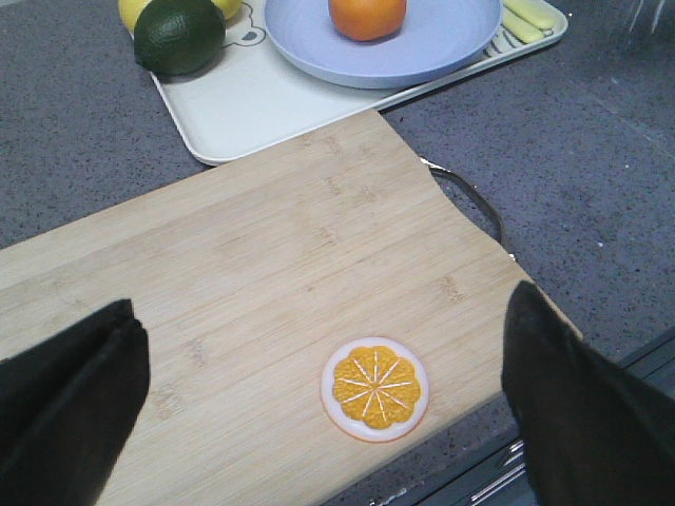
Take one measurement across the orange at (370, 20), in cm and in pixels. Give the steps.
True size ≈ 6.6 cm
Edges: (332, 20), (403, 20)
Size in pixels = 403 - 332 = 71 px
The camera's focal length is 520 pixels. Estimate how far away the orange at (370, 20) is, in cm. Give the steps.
Depth = focal length × true size / size in pixels = 520 × 6.6 / 71 = 48.3 cm
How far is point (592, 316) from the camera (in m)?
0.320
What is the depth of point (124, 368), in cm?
9.3
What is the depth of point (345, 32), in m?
0.488
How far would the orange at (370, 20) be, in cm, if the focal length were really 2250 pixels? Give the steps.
Depth = focal length × true size / size in pixels = 2250 × 6.6 / 71 = 209.2 cm
